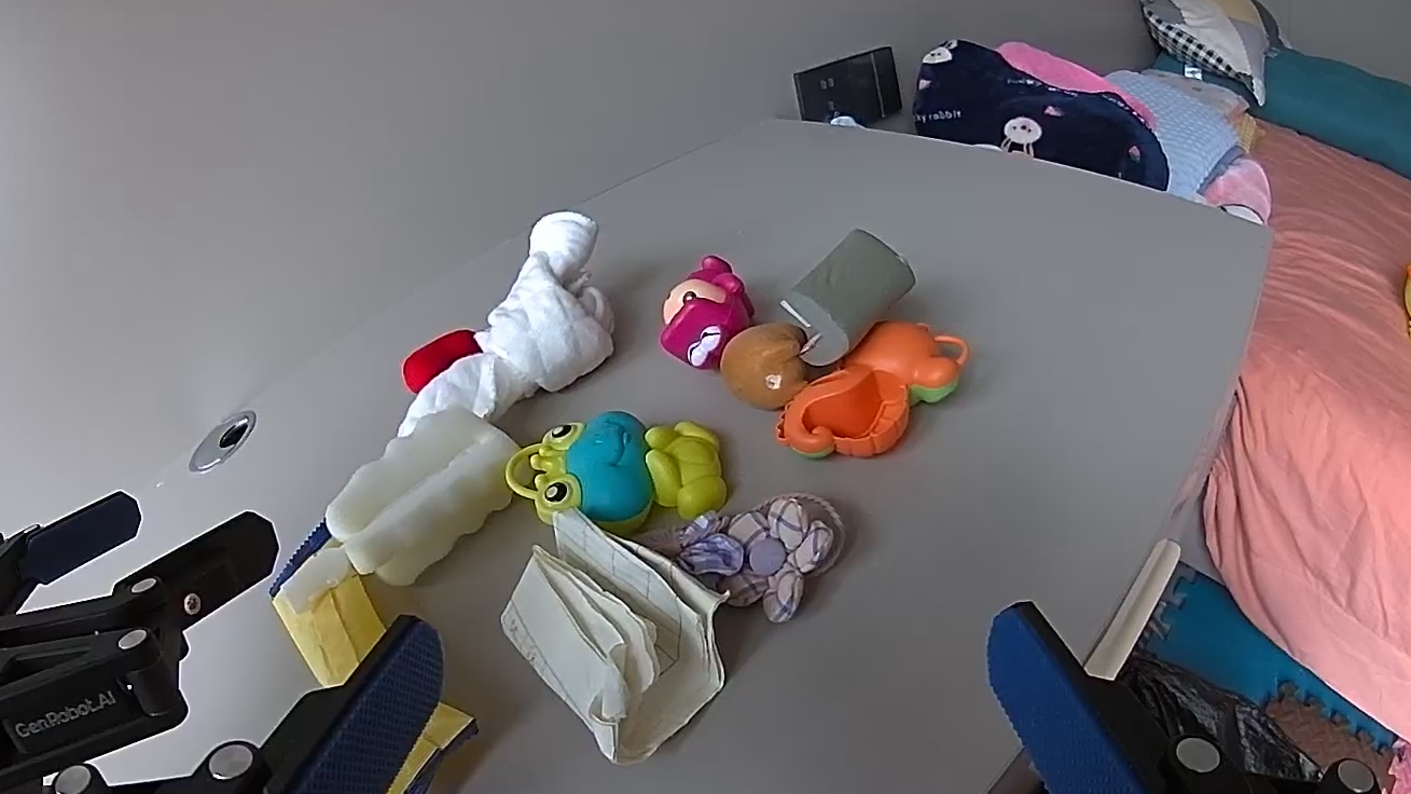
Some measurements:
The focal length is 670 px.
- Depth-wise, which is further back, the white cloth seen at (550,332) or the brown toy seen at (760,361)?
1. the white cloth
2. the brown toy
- 1. the white cloth
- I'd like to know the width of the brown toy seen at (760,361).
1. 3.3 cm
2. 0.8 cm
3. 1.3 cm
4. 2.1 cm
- 1. 3.3 cm
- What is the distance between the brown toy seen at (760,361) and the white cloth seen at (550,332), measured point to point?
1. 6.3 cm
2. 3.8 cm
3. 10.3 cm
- 3. 10.3 cm
